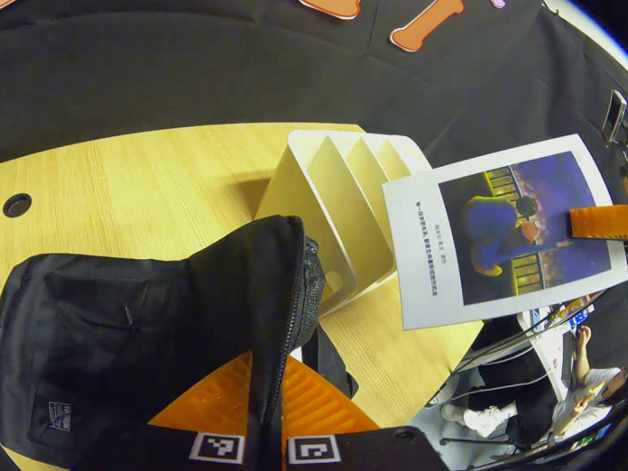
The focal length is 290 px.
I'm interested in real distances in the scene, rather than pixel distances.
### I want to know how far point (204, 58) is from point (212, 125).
about 23 centimetres

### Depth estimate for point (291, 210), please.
about 41 centimetres

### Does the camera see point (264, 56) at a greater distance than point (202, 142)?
no

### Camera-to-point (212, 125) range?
about 61 centimetres

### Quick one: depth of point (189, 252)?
about 42 centimetres

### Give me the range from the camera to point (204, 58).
about 40 centimetres

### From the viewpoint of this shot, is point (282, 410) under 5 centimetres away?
no

